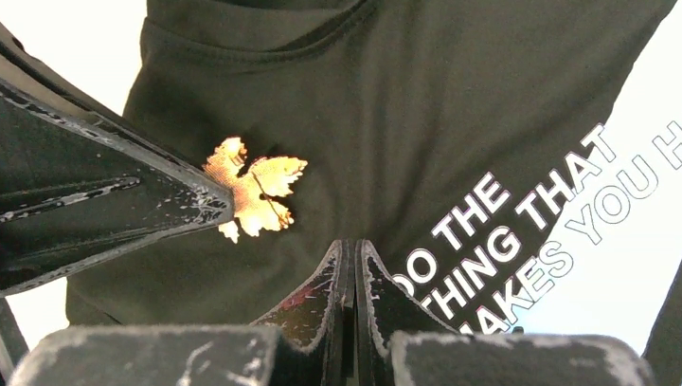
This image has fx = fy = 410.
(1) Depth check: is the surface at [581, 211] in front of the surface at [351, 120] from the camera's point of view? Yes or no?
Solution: Yes.
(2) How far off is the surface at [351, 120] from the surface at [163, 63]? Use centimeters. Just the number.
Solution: 9.1
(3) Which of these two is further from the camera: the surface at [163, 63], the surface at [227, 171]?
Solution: surface at [163, 63]
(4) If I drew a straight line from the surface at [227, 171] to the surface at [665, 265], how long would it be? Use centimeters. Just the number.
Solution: 16.1
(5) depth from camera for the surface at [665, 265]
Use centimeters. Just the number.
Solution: 13.3
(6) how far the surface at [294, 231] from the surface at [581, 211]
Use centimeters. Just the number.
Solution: 11.3
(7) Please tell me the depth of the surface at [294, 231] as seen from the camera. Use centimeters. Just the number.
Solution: 17.8
